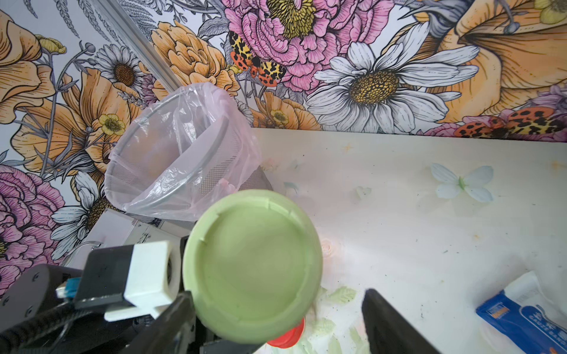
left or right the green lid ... Left.
